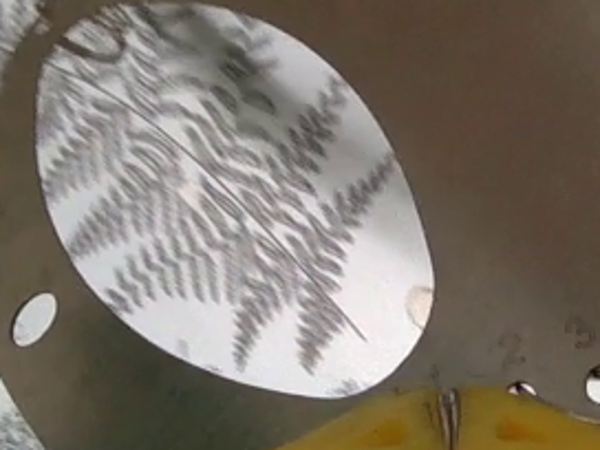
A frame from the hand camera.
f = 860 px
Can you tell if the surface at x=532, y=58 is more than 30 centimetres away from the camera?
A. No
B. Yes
A
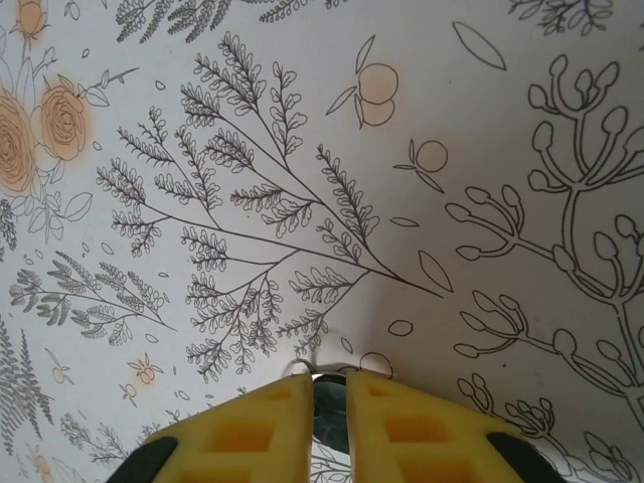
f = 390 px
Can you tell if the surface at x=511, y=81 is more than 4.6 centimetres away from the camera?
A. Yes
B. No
A
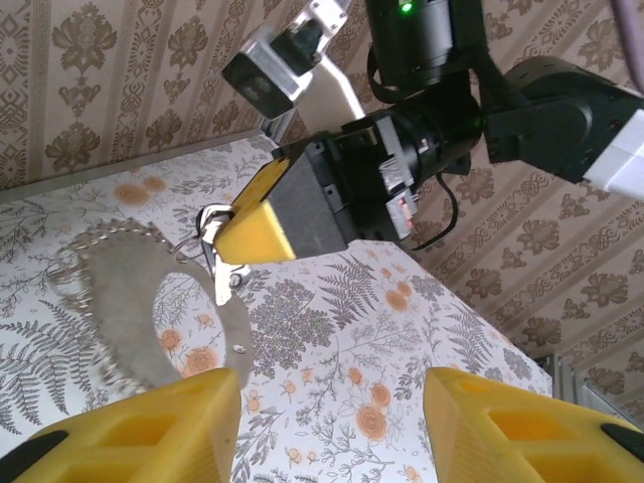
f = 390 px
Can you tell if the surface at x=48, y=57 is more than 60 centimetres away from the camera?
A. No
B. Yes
A
